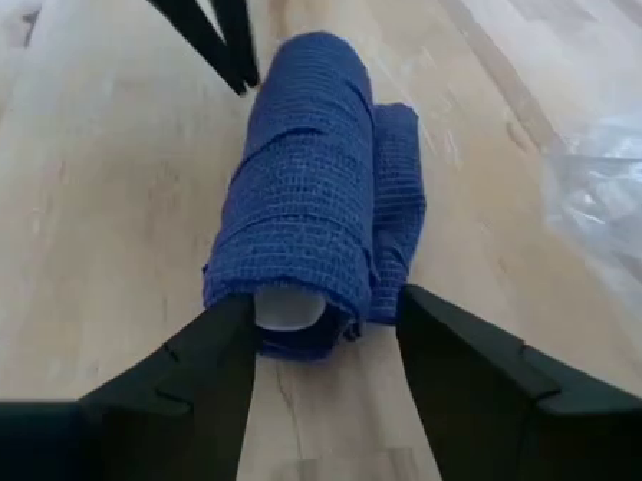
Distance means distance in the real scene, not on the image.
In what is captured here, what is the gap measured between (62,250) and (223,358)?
10.2 centimetres

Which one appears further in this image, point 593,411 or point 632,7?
point 632,7

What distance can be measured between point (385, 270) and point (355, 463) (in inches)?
1.97

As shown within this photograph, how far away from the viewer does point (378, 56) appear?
232 mm

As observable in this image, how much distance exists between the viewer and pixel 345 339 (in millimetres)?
138

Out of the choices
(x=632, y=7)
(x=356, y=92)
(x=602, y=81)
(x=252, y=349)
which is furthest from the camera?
(x=632, y=7)

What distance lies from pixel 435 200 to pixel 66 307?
0.426 feet

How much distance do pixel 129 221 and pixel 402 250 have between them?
3.58 inches

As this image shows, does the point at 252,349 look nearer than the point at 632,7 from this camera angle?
Yes

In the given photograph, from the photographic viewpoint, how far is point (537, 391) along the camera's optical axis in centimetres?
6.4

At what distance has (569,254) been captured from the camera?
166 millimetres

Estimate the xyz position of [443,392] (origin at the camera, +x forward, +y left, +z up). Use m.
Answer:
(0.085, -0.022, -0.027)

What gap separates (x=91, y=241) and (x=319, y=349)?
0.276 ft

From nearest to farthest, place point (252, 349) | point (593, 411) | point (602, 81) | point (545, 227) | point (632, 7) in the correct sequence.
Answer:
point (593, 411) → point (252, 349) → point (545, 227) → point (602, 81) → point (632, 7)

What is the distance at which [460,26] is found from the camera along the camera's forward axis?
0.845ft

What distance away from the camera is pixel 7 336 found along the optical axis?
0.412ft

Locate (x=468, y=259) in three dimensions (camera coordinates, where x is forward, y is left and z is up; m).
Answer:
(0.161, -0.049, -0.006)

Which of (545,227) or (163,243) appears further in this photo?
(545,227)

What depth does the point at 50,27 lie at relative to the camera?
0.722 feet

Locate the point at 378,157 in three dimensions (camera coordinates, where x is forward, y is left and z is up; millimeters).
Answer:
(157, -19, 28)

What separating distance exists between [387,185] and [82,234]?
0.333ft

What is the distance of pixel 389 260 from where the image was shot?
0.442 feet

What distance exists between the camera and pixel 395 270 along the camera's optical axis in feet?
0.437
